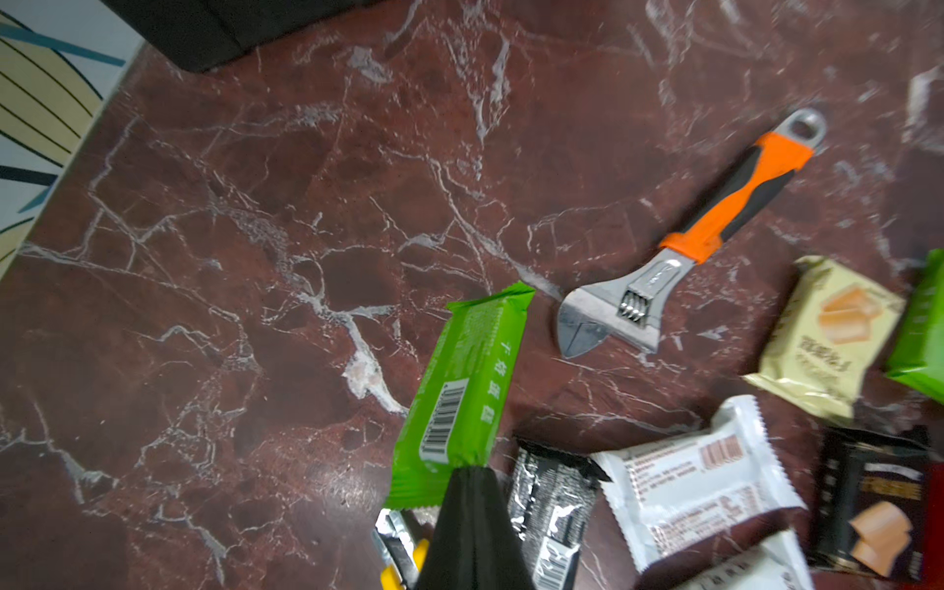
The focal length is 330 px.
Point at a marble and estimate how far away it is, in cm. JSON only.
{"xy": [430, 152], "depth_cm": 20.6}
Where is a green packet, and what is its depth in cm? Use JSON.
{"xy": [450, 427], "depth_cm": 10.4}
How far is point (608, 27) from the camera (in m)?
0.215
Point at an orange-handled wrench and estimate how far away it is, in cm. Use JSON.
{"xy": [781, 150], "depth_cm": 19.0}
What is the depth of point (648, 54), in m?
0.212
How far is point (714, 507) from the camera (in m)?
0.168
